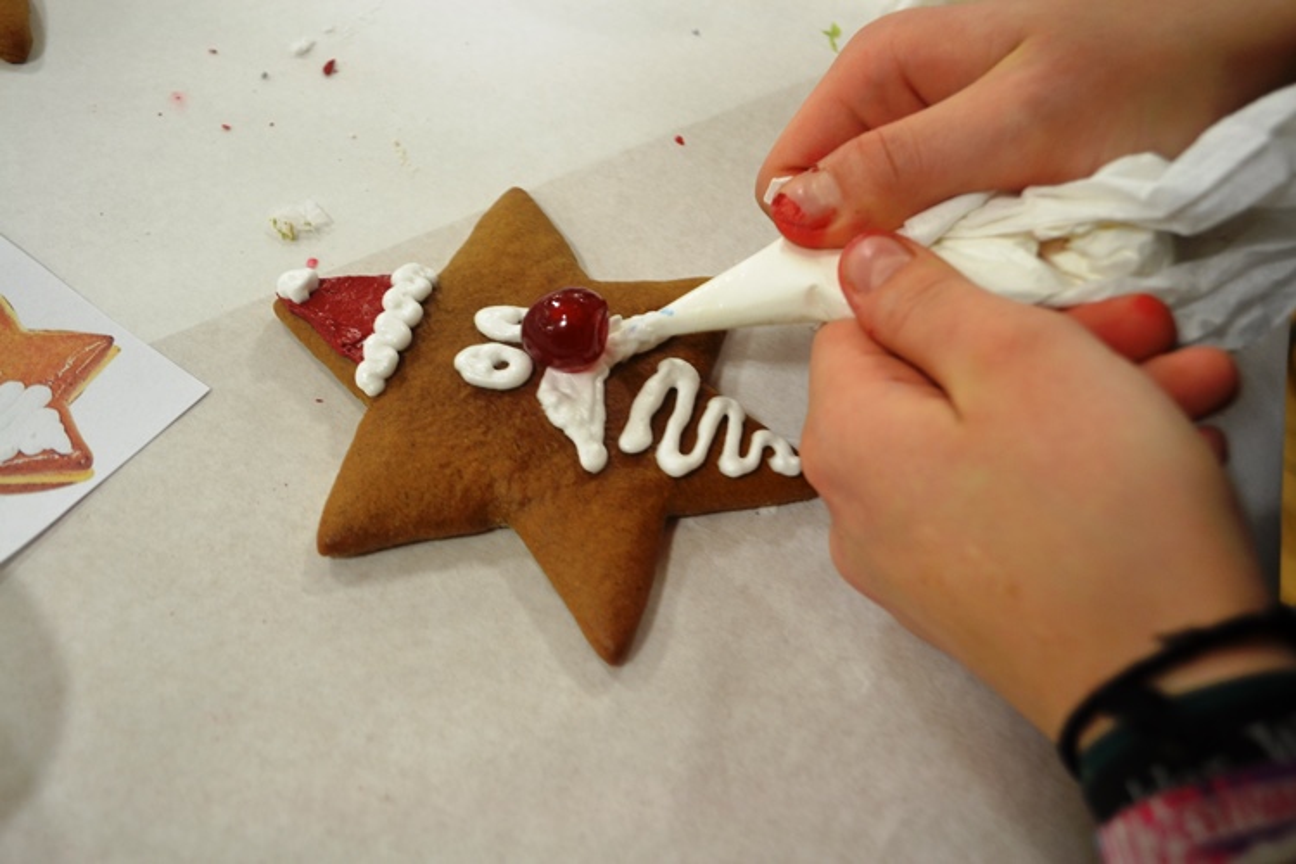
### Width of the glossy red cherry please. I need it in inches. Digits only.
0.8

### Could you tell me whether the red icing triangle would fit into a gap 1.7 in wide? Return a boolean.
true

